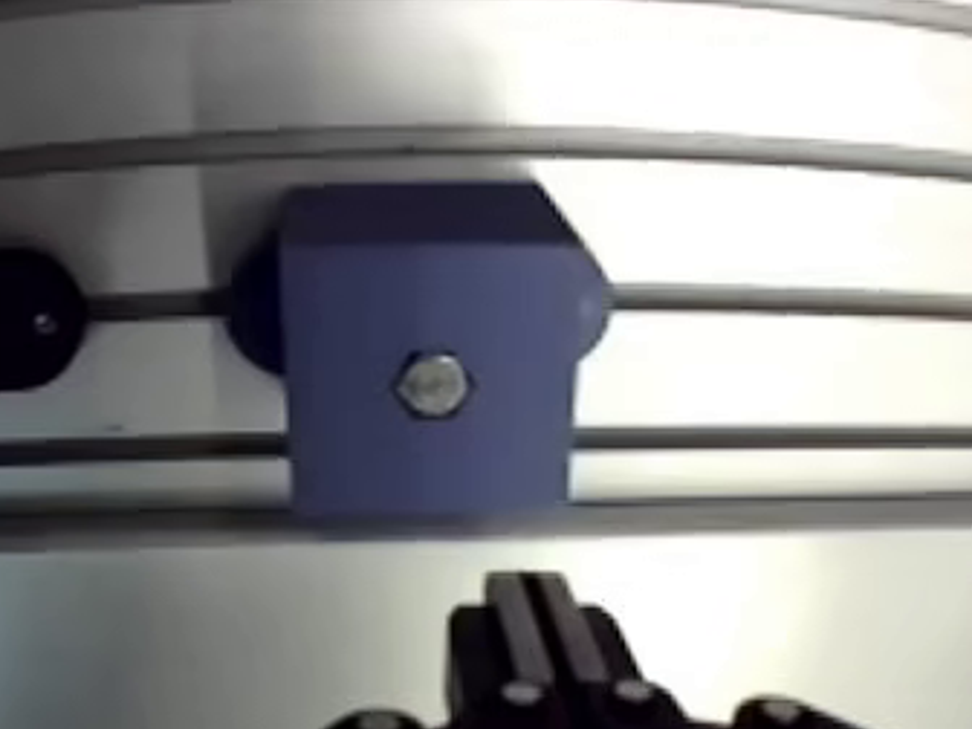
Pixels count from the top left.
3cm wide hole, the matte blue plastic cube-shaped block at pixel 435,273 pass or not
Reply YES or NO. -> NO
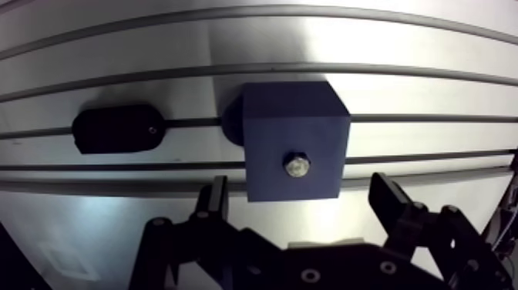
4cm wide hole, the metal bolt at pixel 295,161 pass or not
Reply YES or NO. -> YES
